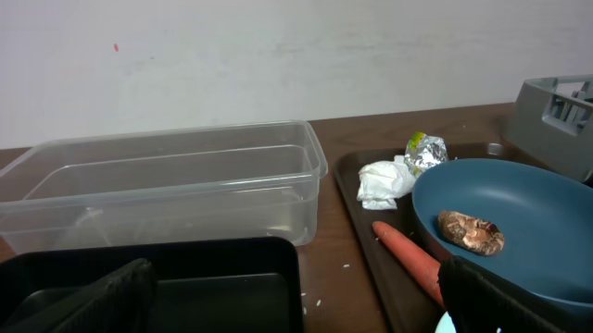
Question: Closer to the TCP: the carrot or the white tissue seen at (387, 180)?
Answer: the carrot

